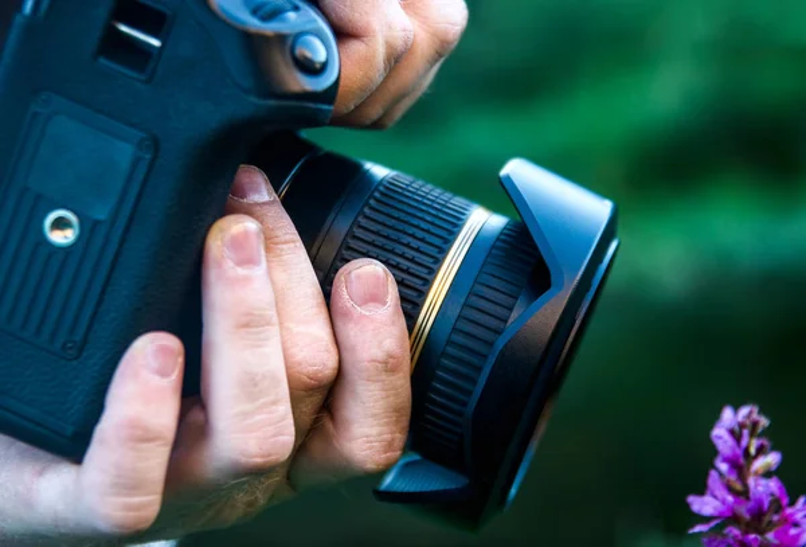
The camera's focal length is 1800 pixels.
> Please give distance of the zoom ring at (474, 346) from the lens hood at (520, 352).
1.6 centimetres
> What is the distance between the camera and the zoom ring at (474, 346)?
51.2 centimetres
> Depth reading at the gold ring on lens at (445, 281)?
51.6 centimetres
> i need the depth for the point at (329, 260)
51.3 centimetres
